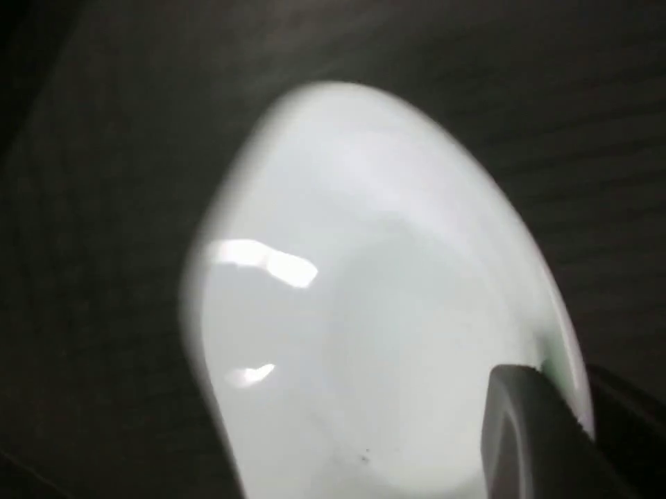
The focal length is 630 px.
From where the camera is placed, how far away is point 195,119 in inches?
8.03

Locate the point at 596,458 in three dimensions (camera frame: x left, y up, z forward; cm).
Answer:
(-3.8, -3.0, 9.3)

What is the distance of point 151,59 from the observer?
20.0cm

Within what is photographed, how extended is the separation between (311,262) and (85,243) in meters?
0.08

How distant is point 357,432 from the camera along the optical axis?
0.19 meters

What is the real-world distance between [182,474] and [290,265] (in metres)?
0.09

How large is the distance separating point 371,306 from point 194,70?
3.72 inches

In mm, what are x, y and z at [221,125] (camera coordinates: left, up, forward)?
(36, 41, 204)

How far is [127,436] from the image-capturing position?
0.22 m

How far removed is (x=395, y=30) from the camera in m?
0.20

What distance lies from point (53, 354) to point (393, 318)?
12.2cm

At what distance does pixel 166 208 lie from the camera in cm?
20.9

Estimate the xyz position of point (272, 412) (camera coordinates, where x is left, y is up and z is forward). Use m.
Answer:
(0.019, -0.053, 0.202)

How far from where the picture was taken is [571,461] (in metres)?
0.09

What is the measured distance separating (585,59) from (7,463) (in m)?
0.24

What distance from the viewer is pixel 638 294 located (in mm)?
210

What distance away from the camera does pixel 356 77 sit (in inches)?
7.90

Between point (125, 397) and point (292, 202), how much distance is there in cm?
9.3
